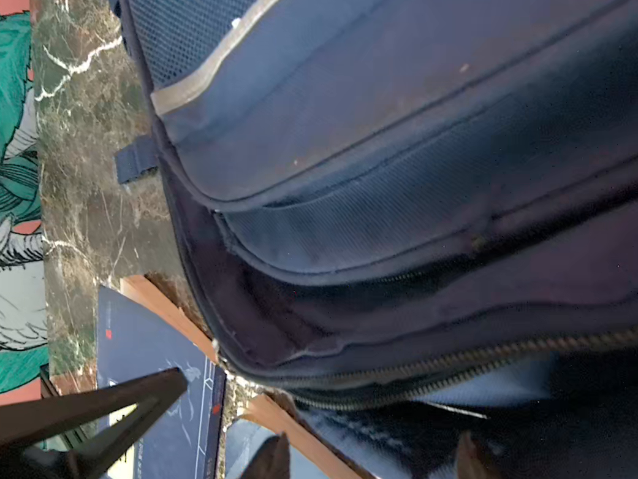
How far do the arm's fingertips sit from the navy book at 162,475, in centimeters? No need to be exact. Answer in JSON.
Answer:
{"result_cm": 31}
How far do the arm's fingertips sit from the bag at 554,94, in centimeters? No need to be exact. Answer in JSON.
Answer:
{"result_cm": 8}
